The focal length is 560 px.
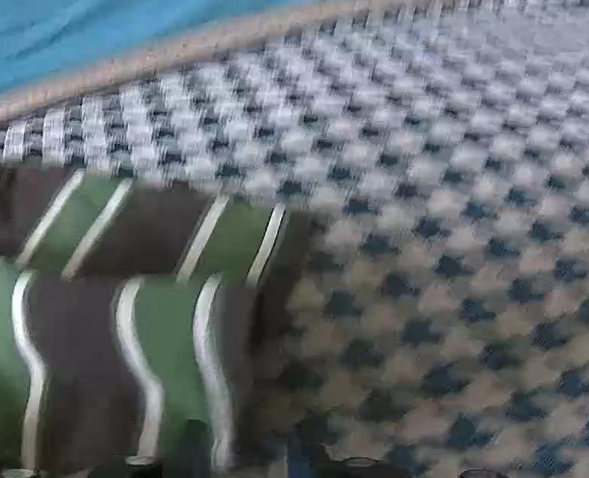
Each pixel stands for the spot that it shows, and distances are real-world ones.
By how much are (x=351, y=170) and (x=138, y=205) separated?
0.098 m

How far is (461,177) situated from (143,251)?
0.478 ft

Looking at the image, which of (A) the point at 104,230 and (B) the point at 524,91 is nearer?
(A) the point at 104,230

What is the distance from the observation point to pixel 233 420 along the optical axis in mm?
173

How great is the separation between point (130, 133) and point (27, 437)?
0.562 ft

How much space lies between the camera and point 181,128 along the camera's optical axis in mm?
286

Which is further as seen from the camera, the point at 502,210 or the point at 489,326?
the point at 502,210

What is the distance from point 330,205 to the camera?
0.245m

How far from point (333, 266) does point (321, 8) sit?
216 millimetres

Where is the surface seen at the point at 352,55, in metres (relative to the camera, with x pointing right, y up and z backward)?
(0.036, 0.112, -0.328)

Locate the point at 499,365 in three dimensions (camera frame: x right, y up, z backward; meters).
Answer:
(0.075, -0.044, -0.191)

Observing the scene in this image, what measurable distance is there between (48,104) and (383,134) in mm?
203

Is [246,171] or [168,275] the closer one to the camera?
[168,275]

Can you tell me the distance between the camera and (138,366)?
0.596 feet

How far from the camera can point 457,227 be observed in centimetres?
23.3

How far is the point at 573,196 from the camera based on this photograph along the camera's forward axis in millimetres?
242

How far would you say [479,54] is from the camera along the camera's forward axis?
325 millimetres

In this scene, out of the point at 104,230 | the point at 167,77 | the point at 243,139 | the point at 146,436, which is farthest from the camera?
the point at 167,77

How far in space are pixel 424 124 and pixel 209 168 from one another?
110 mm

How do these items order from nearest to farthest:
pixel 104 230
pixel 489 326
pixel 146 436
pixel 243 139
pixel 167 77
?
pixel 146 436, pixel 489 326, pixel 104 230, pixel 243 139, pixel 167 77

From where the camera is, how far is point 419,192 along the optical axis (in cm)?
24.7

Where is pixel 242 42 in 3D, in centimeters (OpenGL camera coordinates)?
(-3.1, 12.6, -34.1)

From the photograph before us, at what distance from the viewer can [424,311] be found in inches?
8.20
